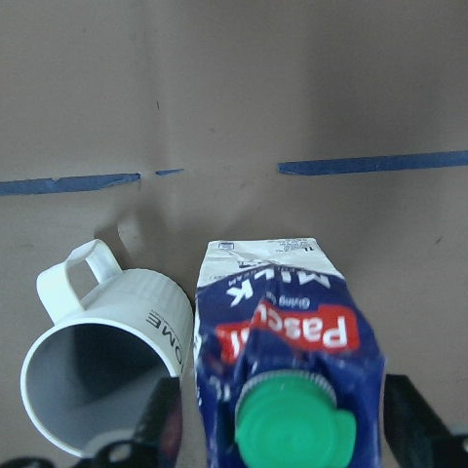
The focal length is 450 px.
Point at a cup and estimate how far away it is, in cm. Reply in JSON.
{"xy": [93, 370], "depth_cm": 29.7}
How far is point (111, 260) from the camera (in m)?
0.301
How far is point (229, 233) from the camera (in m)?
0.312
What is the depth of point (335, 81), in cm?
29.0
